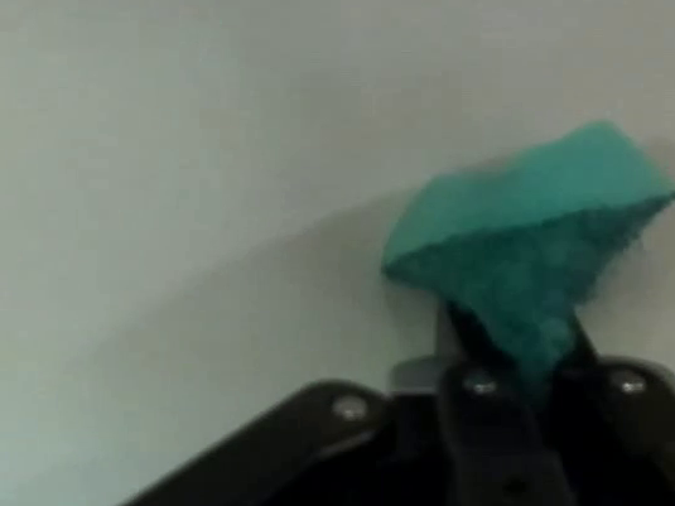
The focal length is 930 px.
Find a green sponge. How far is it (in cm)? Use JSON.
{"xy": [535, 215], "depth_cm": 14.4}
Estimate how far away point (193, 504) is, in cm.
10.1
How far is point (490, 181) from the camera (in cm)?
15.7
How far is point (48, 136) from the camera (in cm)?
16.1
